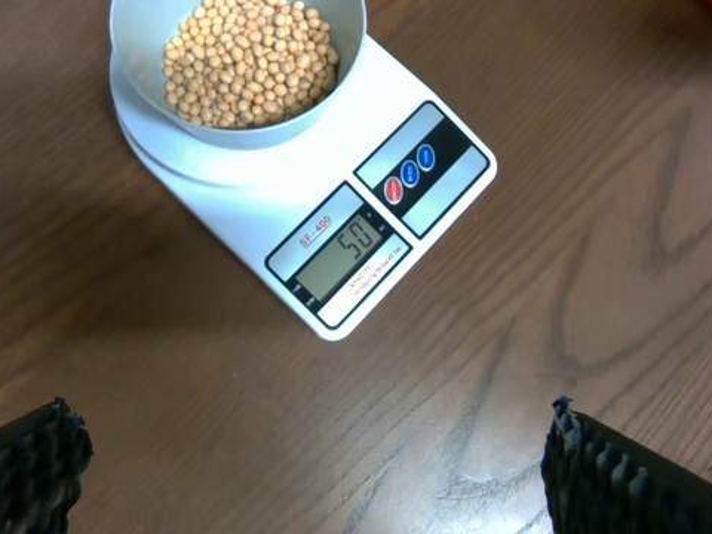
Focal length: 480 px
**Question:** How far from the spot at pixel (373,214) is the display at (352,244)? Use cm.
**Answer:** Looks like 2.1 centimeters.

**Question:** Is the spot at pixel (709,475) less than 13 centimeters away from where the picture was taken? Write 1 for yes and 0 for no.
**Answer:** 0

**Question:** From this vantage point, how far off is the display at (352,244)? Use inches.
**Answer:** That's 10.8 inches.

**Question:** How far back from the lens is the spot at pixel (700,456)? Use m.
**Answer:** The spot at pixel (700,456) sits about 0.294 meters away.

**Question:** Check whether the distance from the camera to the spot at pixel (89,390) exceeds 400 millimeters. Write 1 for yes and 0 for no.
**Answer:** 0

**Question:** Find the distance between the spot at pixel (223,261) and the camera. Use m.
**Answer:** It's 0.279 meters away.

